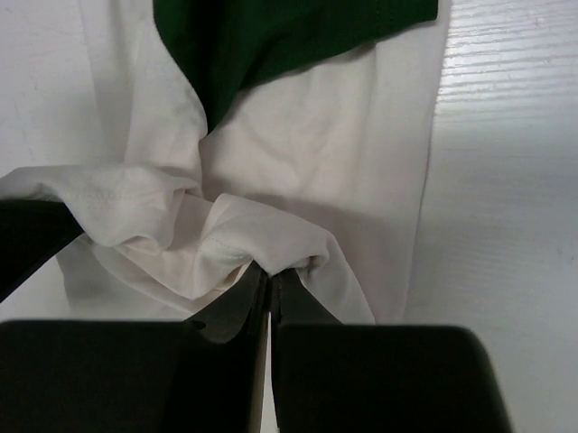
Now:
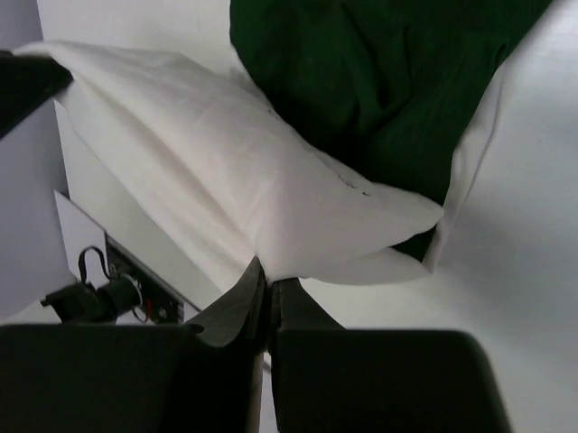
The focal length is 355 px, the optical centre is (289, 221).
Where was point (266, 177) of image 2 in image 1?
hidden
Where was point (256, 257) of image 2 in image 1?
moved
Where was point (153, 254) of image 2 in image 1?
out of view
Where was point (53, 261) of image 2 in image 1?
out of view
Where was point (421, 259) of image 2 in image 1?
hidden
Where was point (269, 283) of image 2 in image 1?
on the gripper
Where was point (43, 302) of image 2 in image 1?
out of view
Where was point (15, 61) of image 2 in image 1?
moved
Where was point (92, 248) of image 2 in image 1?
out of view
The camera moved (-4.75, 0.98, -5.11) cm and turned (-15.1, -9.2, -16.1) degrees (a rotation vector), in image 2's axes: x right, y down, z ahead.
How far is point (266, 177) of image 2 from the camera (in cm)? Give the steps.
Same point in image 1: hidden, so can't triangulate
Depth ≈ 16.3 cm
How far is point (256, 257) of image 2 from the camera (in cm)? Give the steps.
Same point in image 1: it moved, so can't triangulate
Depth ≈ 13.5 cm
